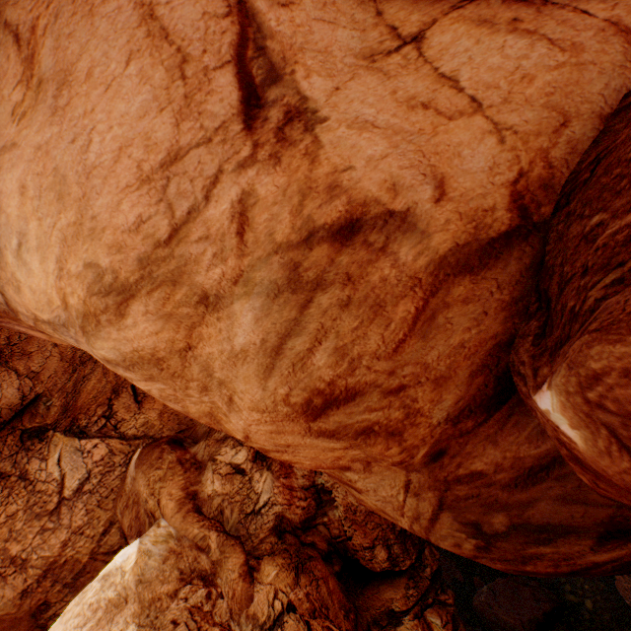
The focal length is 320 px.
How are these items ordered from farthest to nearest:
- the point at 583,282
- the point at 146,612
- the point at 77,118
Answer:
the point at 146,612 → the point at 77,118 → the point at 583,282

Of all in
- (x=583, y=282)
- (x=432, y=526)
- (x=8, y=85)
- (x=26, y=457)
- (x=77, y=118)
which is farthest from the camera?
(x=26, y=457)

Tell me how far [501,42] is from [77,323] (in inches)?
324

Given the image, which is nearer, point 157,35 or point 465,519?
point 157,35

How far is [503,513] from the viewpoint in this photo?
632 centimetres

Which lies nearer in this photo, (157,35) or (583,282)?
(583,282)

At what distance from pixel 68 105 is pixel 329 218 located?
468 cm

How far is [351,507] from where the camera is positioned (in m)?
13.0

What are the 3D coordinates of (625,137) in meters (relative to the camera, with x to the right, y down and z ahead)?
(3.31, -1.90, 3.37)

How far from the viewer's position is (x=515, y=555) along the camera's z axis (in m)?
6.99

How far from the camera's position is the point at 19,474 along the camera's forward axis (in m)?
14.0

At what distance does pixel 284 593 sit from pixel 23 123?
1377 cm

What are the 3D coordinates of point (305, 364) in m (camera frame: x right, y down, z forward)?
(-0.16, 0.76, 4.89)

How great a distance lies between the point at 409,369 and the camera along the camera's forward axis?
16.3ft

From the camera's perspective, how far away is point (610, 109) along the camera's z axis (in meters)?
4.17

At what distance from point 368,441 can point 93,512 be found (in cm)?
1479

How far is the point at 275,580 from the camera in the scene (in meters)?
10.4

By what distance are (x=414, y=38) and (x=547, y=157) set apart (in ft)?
8.74

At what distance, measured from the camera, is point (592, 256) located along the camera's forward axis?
330 centimetres

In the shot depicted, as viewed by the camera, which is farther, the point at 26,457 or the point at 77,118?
the point at 26,457

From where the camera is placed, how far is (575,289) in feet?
11.4

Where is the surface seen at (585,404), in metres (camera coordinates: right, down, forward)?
(2.55, 0.84, 2.98)

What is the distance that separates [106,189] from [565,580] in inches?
1204
